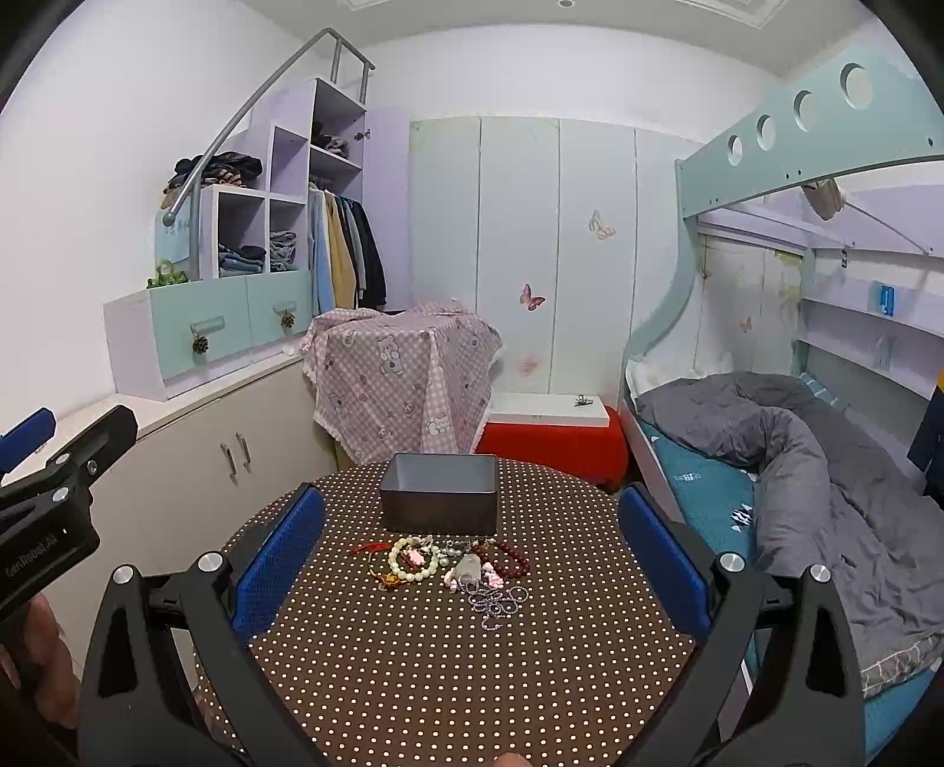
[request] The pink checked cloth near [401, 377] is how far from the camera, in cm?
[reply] 117.2 cm
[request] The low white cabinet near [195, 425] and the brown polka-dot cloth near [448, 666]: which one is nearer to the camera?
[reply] the brown polka-dot cloth
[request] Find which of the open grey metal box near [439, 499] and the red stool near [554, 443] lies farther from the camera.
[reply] the red stool
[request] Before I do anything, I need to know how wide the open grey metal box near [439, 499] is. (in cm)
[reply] 14.0 cm
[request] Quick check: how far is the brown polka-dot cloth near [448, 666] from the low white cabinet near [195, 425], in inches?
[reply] 31.7 in
